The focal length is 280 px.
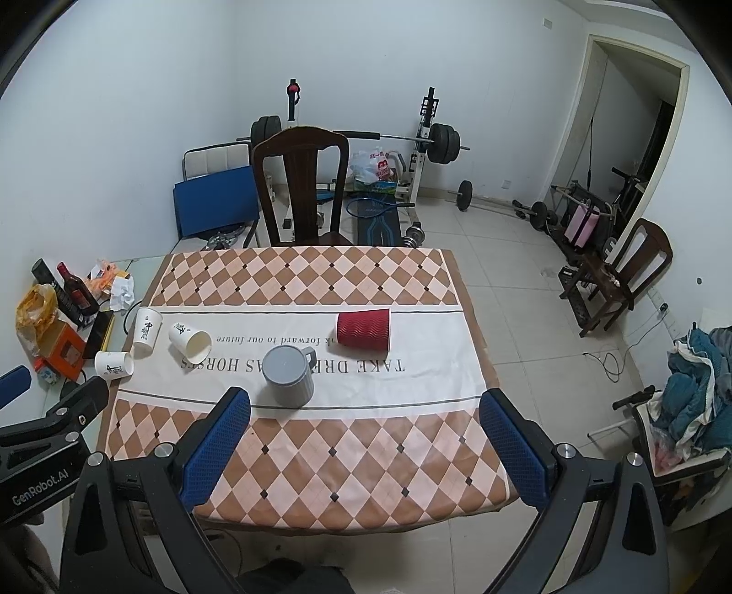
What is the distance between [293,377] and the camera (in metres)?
0.45

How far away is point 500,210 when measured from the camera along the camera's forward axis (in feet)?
8.73

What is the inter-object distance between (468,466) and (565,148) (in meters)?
3.16

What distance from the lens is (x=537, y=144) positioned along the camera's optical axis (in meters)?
2.08

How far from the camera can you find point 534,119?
1.87 meters

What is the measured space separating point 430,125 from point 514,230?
1.32m

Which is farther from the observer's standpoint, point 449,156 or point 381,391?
point 449,156

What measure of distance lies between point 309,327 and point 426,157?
2.29m

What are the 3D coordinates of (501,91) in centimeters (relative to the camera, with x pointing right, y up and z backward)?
(121.8, 193.1, -169.8)

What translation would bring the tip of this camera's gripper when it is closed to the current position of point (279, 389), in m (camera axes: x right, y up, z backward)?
(-0.145, -0.099, -0.323)

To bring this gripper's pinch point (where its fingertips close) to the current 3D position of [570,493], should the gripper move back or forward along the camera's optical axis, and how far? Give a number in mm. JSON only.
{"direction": "back", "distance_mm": 78}

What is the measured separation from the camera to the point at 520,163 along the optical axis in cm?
228.3

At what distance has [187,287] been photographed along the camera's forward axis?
68.3cm

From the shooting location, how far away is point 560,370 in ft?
4.74

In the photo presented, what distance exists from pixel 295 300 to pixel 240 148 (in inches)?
43.01

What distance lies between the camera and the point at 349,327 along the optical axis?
1.853 feet

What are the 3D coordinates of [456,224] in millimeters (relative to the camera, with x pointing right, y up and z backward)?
(830, 766, -2352)

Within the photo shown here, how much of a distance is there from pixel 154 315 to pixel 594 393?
2250 mm

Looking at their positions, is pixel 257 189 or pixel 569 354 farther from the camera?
pixel 569 354

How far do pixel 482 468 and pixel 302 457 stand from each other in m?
0.34

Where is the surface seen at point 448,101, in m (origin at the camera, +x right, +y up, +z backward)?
(0.726, 1.780, -1.847)

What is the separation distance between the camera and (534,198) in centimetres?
260.2

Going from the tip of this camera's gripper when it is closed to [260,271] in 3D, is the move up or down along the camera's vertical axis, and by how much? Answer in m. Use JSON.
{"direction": "up", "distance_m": 0.141}

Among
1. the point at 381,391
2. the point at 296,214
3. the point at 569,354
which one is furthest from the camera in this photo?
the point at 569,354

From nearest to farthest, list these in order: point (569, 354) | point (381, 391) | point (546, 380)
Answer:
point (381, 391) < point (546, 380) < point (569, 354)

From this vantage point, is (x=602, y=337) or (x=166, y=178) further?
(x=602, y=337)

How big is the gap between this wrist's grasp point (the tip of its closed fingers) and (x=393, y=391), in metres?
0.45
